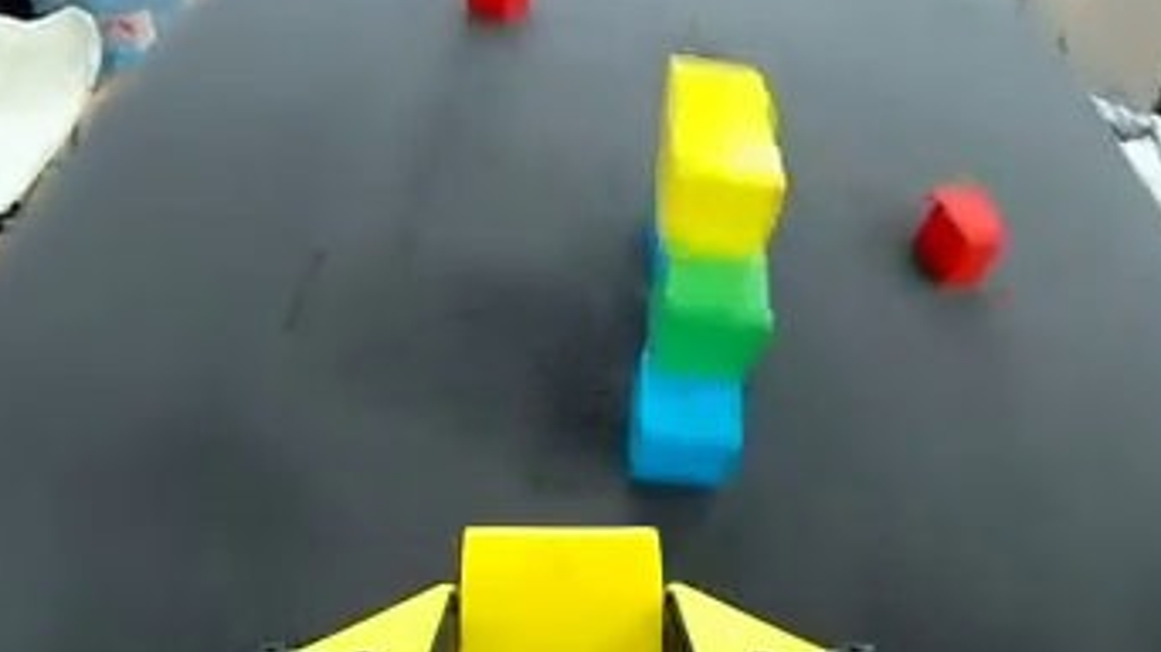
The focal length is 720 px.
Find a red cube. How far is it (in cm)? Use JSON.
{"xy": [959, 232], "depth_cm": 27.5}
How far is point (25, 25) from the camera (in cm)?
100.1
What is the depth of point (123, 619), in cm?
18.5
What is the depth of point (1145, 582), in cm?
20.4
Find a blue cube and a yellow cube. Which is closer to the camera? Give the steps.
Blue cube: at (687, 419), depth ≈ 21.0 cm
Yellow cube: at (561, 606), depth ≈ 10.1 cm
Compare the depths: 10.1 < 21.0
Answer: yellow cube
